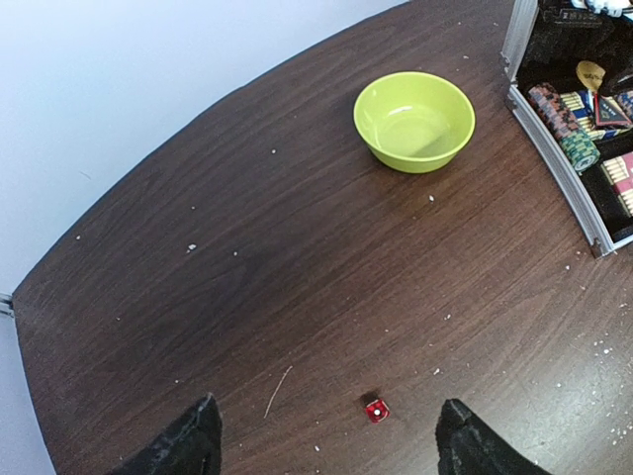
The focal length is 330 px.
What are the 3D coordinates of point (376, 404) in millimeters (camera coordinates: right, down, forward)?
(42, 128, 250)

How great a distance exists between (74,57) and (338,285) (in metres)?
0.377

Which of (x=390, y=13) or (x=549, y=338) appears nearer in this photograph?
(x=549, y=338)

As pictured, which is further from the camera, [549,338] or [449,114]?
[449,114]

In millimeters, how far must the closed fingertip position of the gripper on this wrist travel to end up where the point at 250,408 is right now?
214

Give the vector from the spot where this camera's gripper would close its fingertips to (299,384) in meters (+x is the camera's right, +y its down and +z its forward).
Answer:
(-0.023, 0.067, 0.181)

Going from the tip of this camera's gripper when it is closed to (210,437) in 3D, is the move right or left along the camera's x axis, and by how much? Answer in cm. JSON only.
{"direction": "left", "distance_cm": 3.5}

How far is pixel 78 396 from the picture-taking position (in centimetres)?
30.8

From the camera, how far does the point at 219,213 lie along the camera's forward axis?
1.141 feet

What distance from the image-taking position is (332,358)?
0.907 ft

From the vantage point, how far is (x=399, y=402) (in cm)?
25.3

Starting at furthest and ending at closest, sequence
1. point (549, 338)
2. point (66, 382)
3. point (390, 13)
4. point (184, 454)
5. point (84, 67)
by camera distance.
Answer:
point (390, 13)
point (66, 382)
point (84, 67)
point (549, 338)
point (184, 454)

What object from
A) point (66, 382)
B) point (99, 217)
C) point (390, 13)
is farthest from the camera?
point (390, 13)

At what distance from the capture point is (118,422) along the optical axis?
11.39 inches

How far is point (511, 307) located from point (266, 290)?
22.6 centimetres

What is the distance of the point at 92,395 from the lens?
1.001 ft

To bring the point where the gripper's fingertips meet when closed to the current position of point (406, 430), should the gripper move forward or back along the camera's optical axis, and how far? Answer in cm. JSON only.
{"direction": "forward", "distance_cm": 15.0}

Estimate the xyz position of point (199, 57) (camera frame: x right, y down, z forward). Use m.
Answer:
(-0.156, -0.236, 0.350)

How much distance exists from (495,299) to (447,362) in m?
0.070

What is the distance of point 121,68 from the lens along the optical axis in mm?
300

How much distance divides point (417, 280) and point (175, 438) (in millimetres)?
248

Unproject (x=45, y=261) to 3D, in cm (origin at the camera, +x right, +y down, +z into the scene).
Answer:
(-43.6, 2.2, 39.3)

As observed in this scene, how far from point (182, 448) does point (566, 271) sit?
326 mm

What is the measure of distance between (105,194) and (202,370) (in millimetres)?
297

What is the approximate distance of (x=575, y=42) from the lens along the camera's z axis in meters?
0.255

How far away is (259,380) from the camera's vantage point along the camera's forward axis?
0.922 feet

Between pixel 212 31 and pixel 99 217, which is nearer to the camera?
pixel 212 31
